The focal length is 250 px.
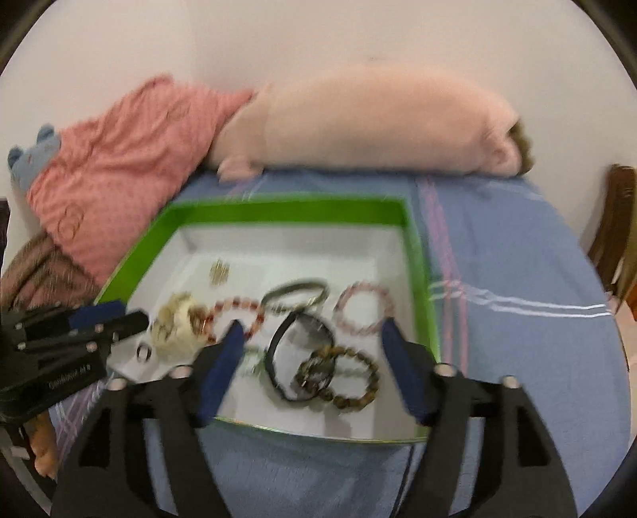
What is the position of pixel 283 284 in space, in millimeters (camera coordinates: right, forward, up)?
(-32, 249, -25)

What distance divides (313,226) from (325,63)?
20.32 inches

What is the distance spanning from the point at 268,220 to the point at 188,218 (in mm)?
108

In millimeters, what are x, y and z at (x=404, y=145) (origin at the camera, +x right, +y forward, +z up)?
(148, 352, 188)

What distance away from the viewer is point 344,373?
0.18 meters

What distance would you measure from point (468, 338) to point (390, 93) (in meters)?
0.38

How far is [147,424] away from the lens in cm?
14.3

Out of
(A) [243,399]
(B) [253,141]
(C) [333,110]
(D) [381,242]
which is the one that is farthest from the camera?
(B) [253,141]

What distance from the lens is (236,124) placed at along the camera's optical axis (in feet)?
1.43

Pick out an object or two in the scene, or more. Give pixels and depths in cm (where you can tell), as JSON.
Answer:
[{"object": "black bangle", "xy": [294, 358]}, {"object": "brown bead bracelet", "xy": [354, 382]}, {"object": "pink bead bracelet", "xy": [364, 306]}, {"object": "blue striped bedsheet", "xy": [497, 279], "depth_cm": 21.9}, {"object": "green-walled box", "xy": [287, 205], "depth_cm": 24.4}, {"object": "small studded ring", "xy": [316, 372]}]

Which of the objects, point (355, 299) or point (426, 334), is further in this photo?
point (355, 299)

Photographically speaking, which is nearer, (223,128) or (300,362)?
(300,362)

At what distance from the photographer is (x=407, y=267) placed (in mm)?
200

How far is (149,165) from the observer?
367 mm

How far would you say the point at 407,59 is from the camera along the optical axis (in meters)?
0.42

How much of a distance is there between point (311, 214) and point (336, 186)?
0.532 ft

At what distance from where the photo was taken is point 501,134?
0.906 feet

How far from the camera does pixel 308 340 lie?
0.20 metres
